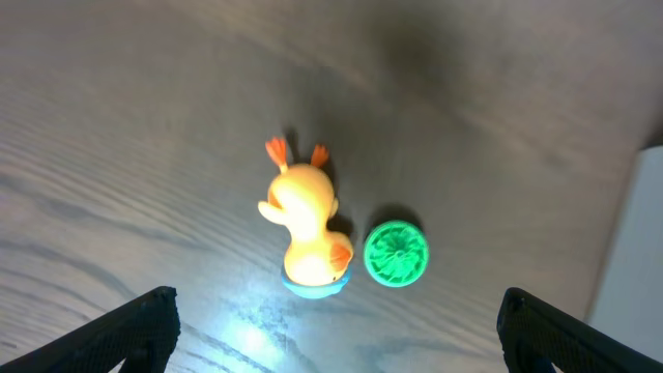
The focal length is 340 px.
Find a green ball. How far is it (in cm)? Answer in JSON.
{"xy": [397, 245], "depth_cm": 26.6}
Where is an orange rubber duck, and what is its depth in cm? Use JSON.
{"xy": [300, 206], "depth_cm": 24.8}
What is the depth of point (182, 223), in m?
0.288
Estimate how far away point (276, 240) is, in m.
0.290
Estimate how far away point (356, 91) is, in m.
0.301
